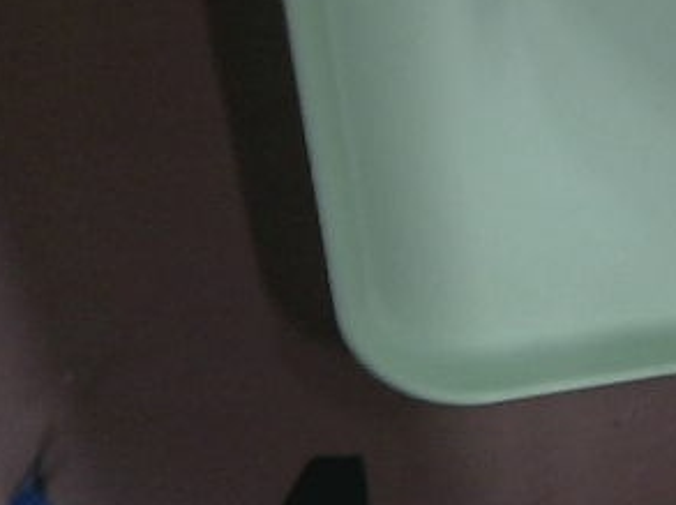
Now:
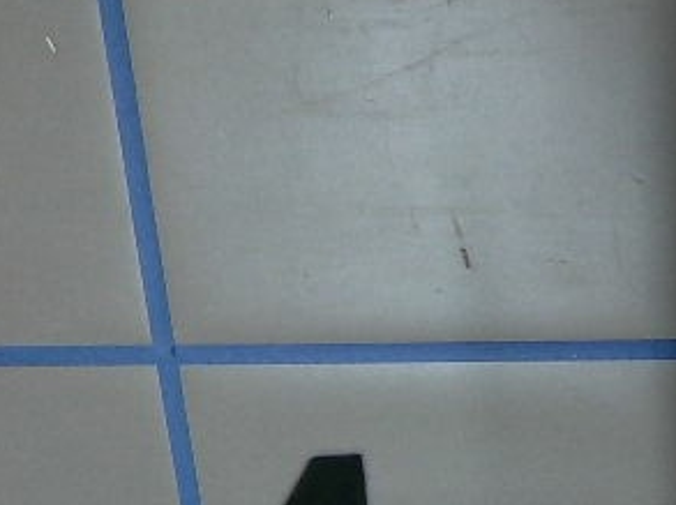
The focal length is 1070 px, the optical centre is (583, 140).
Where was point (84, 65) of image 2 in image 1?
out of view
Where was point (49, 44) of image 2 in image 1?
out of view
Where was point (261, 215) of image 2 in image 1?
out of view
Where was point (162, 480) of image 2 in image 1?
out of view
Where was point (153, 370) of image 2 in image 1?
out of view
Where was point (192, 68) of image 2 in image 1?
out of view
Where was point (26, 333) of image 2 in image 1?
out of view
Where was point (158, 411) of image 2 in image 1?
out of view
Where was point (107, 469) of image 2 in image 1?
out of view
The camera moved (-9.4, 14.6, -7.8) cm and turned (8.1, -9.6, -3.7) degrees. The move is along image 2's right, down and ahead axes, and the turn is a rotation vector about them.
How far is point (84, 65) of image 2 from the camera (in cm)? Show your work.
Match in image 1: out of view, so can't triangulate
Depth: about 44.4 cm
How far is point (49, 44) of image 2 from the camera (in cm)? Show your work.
Match in image 1: out of view, so can't triangulate
Depth: about 44.2 cm
